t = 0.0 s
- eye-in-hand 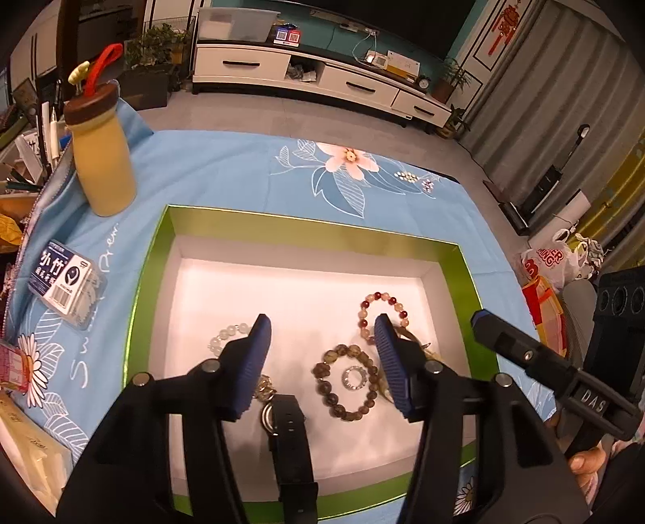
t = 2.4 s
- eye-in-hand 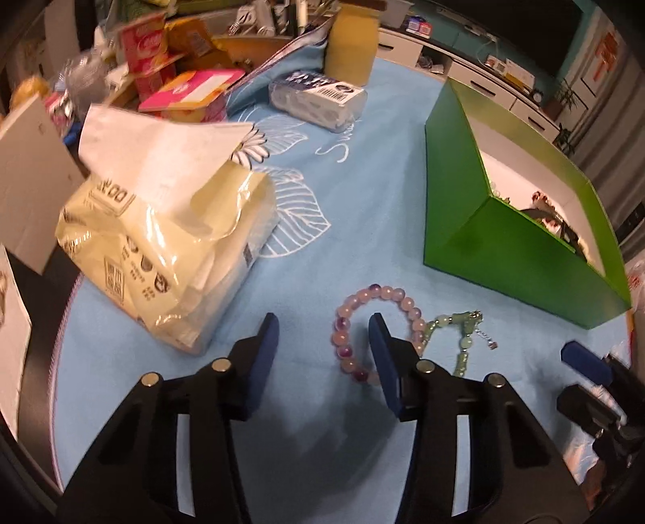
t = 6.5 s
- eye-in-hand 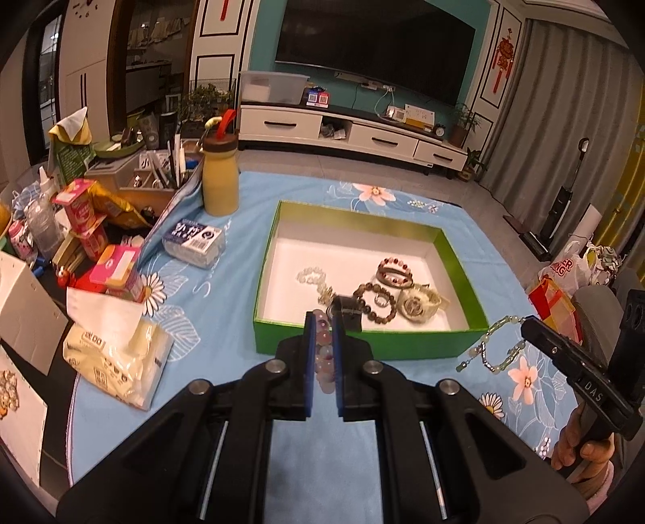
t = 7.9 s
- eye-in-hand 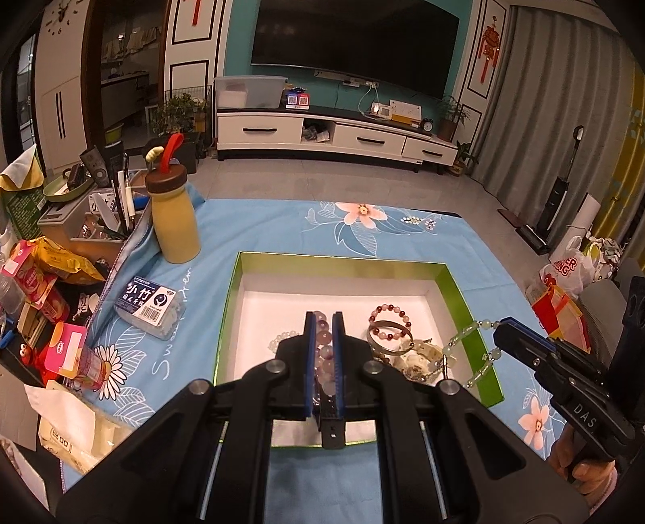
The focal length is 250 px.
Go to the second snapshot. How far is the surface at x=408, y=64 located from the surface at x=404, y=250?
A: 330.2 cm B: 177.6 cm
B

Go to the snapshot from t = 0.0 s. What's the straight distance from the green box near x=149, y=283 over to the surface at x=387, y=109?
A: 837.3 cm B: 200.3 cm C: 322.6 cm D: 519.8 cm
B

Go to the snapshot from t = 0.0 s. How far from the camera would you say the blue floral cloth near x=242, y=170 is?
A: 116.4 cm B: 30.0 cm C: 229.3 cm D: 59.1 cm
B

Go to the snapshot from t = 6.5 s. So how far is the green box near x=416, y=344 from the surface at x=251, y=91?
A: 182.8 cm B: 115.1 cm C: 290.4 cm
A

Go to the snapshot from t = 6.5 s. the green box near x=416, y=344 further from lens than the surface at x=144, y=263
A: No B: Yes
A

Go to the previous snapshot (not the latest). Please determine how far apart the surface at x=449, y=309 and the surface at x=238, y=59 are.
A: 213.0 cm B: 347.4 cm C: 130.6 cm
A

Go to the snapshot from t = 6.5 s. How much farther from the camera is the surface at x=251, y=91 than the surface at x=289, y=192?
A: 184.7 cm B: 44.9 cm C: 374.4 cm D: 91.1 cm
D

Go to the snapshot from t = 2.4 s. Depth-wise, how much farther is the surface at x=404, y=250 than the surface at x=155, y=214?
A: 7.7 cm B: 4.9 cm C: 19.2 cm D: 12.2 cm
A

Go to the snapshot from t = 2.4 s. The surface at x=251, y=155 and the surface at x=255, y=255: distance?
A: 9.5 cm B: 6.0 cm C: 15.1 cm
A

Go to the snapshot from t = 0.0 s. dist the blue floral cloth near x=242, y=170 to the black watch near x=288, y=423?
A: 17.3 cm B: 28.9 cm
B

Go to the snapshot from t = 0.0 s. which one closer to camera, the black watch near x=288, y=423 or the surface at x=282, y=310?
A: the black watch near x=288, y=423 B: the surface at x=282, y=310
A

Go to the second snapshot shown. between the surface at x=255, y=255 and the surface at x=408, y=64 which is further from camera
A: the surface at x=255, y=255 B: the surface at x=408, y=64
B

